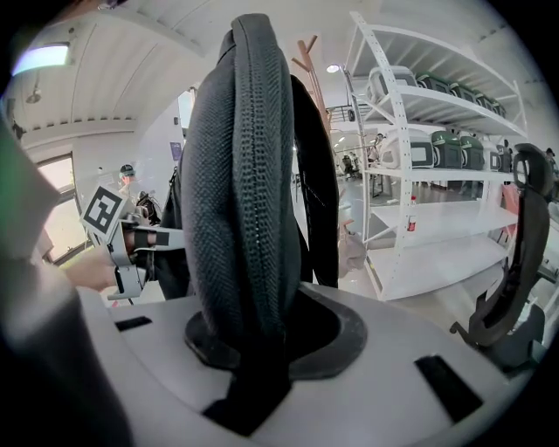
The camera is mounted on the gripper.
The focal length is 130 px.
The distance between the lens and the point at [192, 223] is 0.053 meters.
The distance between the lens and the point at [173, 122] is 2.379 meters.
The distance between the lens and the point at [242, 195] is 0.055 meters.
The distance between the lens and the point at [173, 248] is 0.186 meters.
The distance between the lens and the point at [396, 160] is 0.606 meters.
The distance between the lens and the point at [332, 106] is 4.892 meters.
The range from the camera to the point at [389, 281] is 0.688 meters.
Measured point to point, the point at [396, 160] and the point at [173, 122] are 4.432 meters apart.
